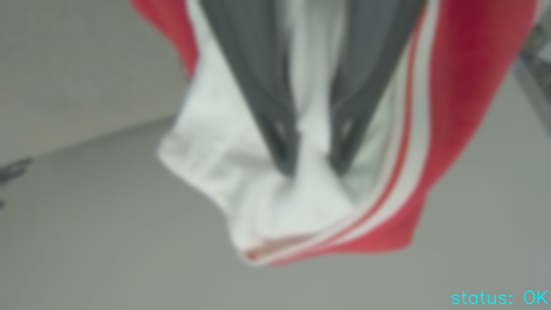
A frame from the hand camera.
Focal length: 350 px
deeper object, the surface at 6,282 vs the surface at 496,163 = The surface at 6,282
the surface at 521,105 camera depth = 567 mm
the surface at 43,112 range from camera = 529 mm
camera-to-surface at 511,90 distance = 591 mm
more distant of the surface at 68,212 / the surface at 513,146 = The surface at 68,212
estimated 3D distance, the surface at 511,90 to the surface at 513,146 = 128 mm
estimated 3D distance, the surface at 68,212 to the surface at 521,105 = 916 mm
